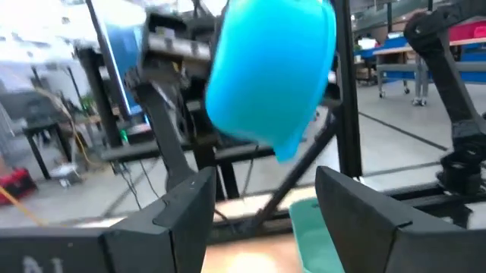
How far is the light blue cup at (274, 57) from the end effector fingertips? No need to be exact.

Approximately 0.05m

